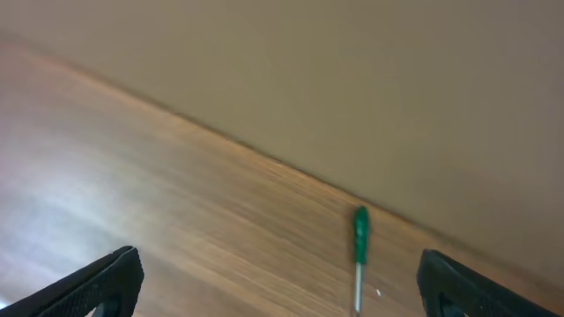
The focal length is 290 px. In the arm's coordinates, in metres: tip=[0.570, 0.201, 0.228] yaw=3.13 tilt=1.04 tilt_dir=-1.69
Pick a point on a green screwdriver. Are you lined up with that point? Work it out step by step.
Green screwdriver: at (361, 215)
Where the gripper would land if lowered straight down: below the image
Error right in the image ≈ 0.151 m
Error up in the image ≈ 0.124 m
Image right, in the arm's axes = (cos(yaw), sin(yaw)) = (cos(3.13), sin(3.13)) = (-1.000, 0.012)
Image up, in the arm's axes = (-sin(yaw), cos(yaw)) = (-0.012, -1.000)
Move = error right * image right + error up * image up = 0.151 * (-1.000, 0.012) + 0.124 * (-0.012, -1.000) = (-0.152, -0.122) m
Target = tip + move = (0.570, 0.201) + (-0.152, -0.122) = (0.418, 0.079) m
Distance to move = sqrt((-0.152)^2 + (-0.122)^2) = 0.195 m
Lined up (within 0.02 m)? 0.195 >= 0.02, so no
